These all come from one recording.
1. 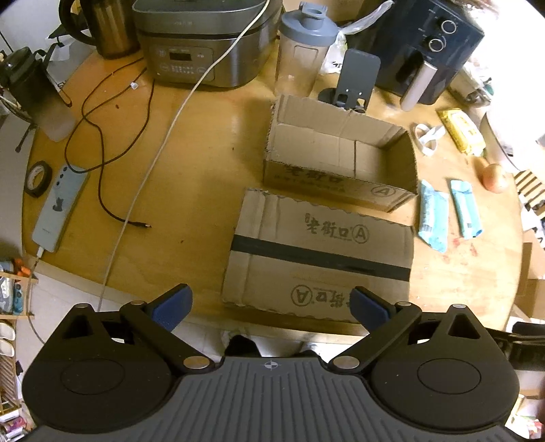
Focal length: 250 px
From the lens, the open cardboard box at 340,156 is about 395 millimetres away.
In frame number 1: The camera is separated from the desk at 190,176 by 359 millimetres.
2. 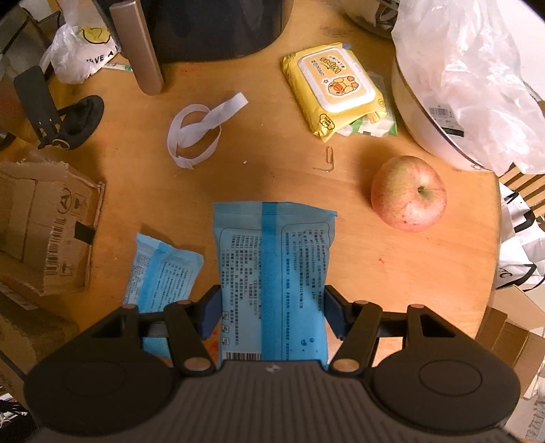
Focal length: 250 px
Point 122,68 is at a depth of 267 millimetres.
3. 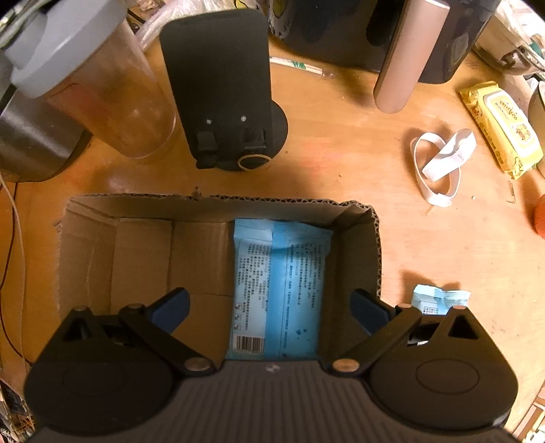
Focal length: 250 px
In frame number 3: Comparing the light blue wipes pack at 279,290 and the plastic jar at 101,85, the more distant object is the light blue wipes pack.
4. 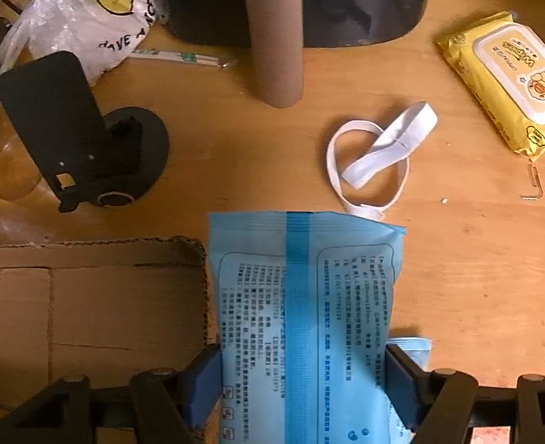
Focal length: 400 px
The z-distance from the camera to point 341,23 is 279 millimetres.
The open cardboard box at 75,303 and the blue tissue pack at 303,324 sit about 228 millimetres from each other.
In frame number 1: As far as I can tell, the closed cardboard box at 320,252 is 266 millimetres from the camera.
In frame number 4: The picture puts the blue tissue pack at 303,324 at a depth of 121 millimetres.
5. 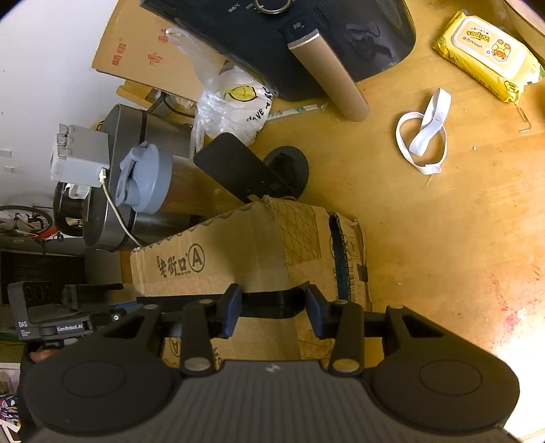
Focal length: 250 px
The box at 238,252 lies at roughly 144 millimetres from the camera.
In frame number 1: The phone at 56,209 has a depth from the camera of 308 millimetres.
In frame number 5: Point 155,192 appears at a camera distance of 266 millimetres.
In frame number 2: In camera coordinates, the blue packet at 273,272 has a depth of 122 millimetres.
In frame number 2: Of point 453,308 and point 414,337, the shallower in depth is point 414,337.
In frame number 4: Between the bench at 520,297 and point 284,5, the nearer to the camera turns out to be point 284,5.
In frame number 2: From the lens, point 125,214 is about 242 millimetres away.
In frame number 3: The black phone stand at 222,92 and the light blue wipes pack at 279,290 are 145 millimetres apart.
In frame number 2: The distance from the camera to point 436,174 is 209 millimetres.
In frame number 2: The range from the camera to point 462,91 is 141 millimetres.
